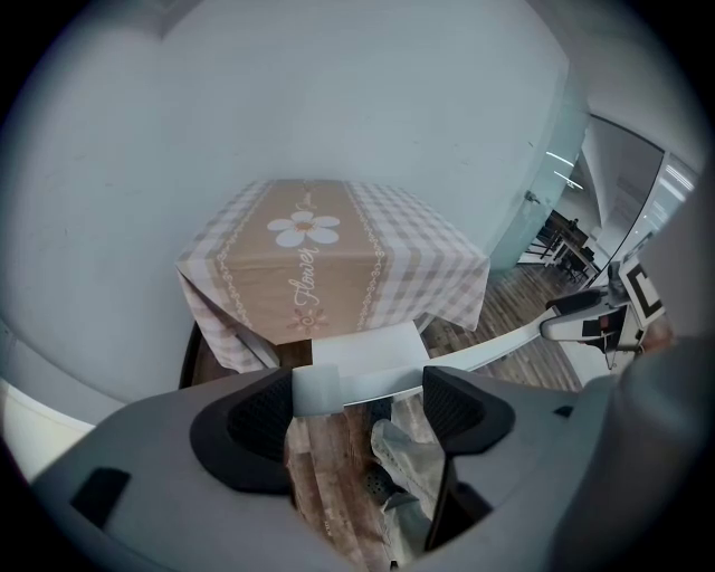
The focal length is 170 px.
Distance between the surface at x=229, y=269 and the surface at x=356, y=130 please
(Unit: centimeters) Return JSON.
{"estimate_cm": 80.8}
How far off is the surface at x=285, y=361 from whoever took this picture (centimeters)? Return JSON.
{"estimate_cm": 83.8}
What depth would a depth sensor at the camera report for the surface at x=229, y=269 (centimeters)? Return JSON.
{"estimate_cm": 27.7}
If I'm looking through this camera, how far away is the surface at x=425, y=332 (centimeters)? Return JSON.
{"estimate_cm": 111.6}
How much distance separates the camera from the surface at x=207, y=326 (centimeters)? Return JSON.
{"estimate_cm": 34.1}
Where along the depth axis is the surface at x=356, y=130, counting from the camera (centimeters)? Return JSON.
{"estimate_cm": 61.8}
